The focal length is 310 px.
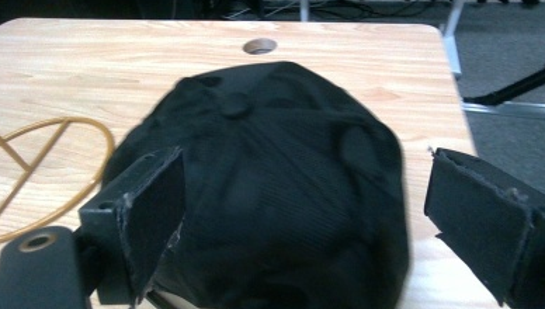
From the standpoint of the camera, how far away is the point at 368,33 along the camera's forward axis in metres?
0.446

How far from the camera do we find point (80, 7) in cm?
137.9

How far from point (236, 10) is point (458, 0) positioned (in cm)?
131.3

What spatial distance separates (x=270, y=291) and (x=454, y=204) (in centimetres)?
9.7

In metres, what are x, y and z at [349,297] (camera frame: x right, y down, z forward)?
(0.036, 0.066, 0.142)

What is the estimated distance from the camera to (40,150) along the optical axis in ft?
1.071

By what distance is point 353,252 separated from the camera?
139 mm

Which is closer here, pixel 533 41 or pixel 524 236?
pixel 524 236

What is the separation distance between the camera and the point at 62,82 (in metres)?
0.427

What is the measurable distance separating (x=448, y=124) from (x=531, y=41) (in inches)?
68.50

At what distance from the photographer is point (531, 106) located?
45.36 inches

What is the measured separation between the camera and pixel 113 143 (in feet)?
1.060

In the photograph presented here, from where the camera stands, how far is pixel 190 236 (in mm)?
143

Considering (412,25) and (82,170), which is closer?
(82,170)

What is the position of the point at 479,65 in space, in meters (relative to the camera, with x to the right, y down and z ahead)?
(0.968, -0.417, 1.401)

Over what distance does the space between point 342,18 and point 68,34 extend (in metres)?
1.650

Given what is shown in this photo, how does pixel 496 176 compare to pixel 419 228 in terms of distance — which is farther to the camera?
pixel 419 228

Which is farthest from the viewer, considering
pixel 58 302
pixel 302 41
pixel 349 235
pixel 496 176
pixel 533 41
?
pixel 533 41

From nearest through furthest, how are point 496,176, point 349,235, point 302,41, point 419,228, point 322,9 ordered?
point 496,176, point 349,235, point 419,228, point 302,41, point 322,9

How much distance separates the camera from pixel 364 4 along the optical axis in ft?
6.492

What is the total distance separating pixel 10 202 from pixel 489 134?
1.317 meters

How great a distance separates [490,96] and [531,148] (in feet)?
0.835

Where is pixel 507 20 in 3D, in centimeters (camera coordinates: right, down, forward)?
(132.2, -75.4, 168.0)
